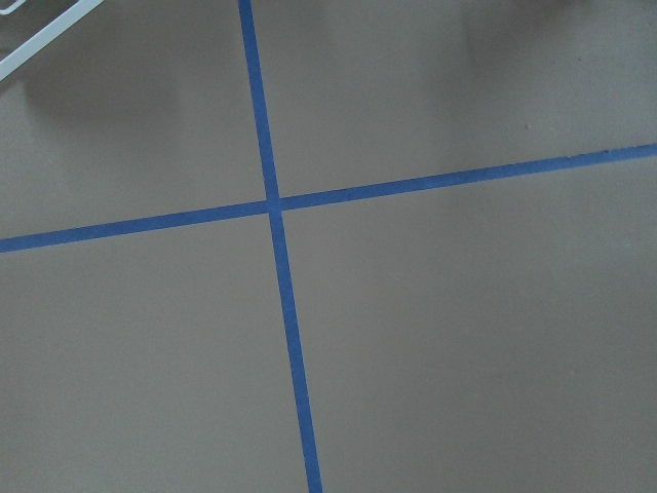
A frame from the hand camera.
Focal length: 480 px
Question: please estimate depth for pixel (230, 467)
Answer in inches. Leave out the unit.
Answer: 13.7

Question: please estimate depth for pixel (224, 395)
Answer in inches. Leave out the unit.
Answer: 13.8

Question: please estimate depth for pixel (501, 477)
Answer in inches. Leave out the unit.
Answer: 14.0

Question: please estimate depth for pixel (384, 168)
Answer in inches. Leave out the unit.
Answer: 14.3

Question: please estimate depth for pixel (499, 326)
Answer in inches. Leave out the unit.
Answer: 14.2

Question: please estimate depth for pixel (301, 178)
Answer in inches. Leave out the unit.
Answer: 14.2

